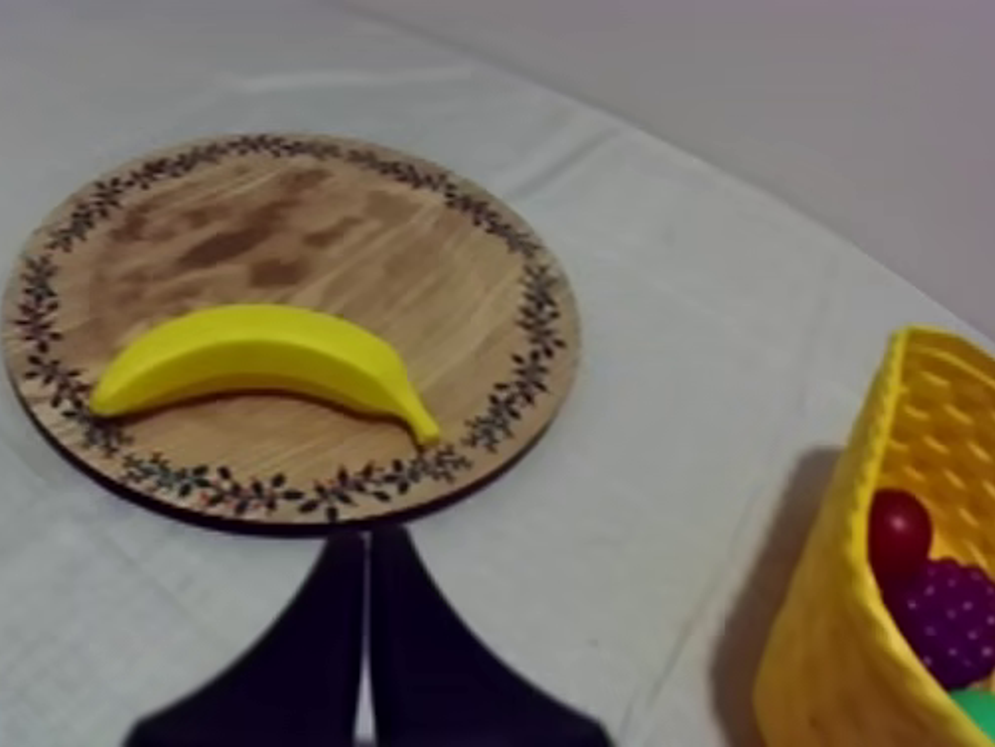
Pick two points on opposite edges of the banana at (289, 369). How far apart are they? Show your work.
Physical size ≈ 12.6 cm
Edges: (117, 354), (408, 380)
Size in pixels = √((408 − 117)² + (380 − 354)²) = 292 px
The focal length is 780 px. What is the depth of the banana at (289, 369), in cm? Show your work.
Depth = focal length × physical size ÷ size in pixels = 780 × 12.6 ÷ 292 = 33.7 cm
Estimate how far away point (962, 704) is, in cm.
22.8
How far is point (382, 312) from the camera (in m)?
0.396
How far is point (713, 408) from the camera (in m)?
0.389
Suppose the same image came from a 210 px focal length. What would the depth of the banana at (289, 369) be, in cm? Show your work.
Depth = focal length × physical size ÷ size in pixels = 210 × 12.6 ÷ 292 = 9.1 cm
